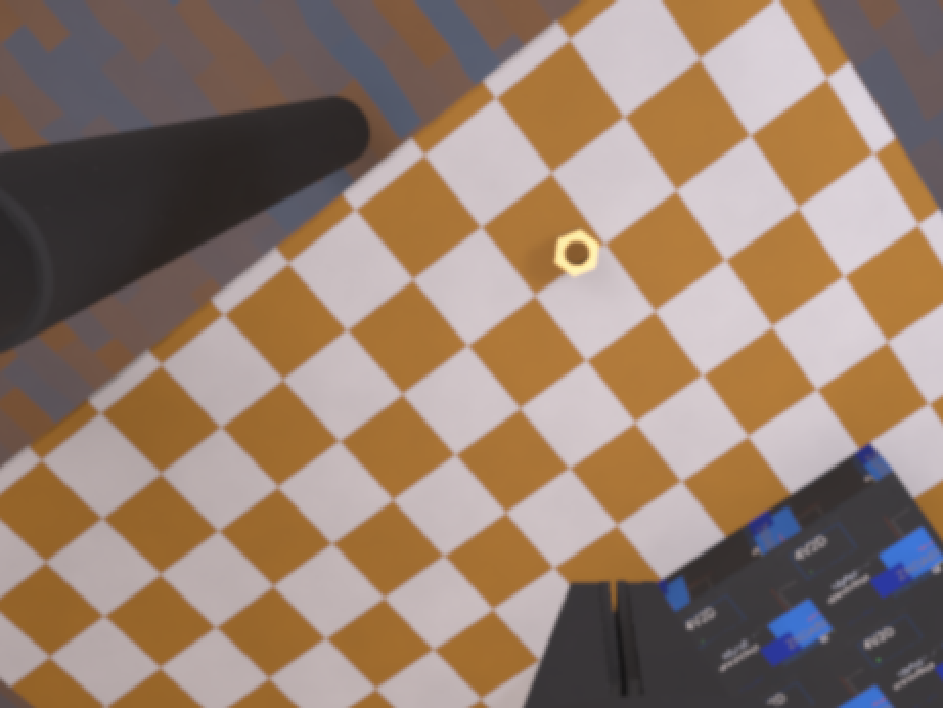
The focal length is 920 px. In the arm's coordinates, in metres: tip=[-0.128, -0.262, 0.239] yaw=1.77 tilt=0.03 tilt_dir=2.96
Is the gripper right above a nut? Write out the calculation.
Nut: at (575, 264)
Spot straight below the gripper: (566, 267)
Offset right in the picture: about 0.004 m
Offset up in the picture: about 0.000 m
Picture right, in the arm's axes = (cos(yaw), sin(yaw)) = (cos(1.77), sin(1.77)) = (-0.198, 0.980)
Picture up, in the arm's axes = (-sin(yaw), cos(yaw)) = (-0.980, -0.198)
Move = offset right * picture right + offset up * picture up = 0.004 * (-0.198, 0.980) + 0.000 * (-0.980, -0.198) = (-0.001, 0.004) m
Goal = tip + move = (-0.128, -0.262) + (-0.001, 0.004) = (-0.129, -0.258) m
Length of the move = sqrt((-0.001)^2 + 0.004^2) = 0.004 m
Lined up (within 0.02 m)? 0.004 < 0.02, so yes
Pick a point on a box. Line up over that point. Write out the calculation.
Box: at (856, 614)
Spot straight below the gripper: (566, 267)
Offset right in the picture: about 0.149 m
Offset up in the picture: about -0.179 m
Picture right, in the arm's axes = (cos(yaw), sin(yaw)) = (cos(1.77), sin(1.77)) = (-0.198, 0.980)
Picture up, in the arm's axes = (-sin(yaw), cos(yaw)) = (-0.980, -0.198)
Move = offset right * picture right + offset up * picture up = 0.149 * (-0.198, 0.980) + (-0.179) * (-0.980, -0.198) = (0.146, 0.181) m
Goal = tip + move = (-0.128, -0.262) + (0.146, 0.181) = (0.018, -0.081) m
Length of the move = sqrt(0.146^2 + 0.181^2) = 0.233 m
Lined up before moving (within 0.02 m)? 0.233 >= 0.02, so no
